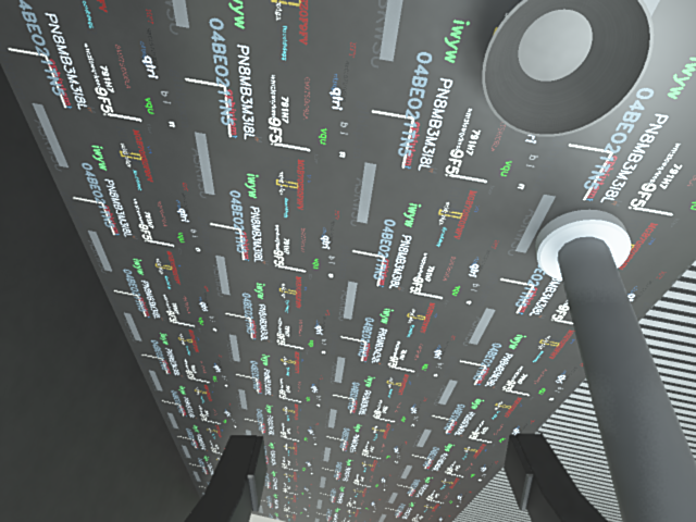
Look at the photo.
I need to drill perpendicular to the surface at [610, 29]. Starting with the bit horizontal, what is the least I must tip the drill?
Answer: About 38°
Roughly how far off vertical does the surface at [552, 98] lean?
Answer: About 38°
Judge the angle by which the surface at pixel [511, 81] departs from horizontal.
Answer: About 52°
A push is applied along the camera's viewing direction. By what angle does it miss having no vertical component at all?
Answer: About 45°
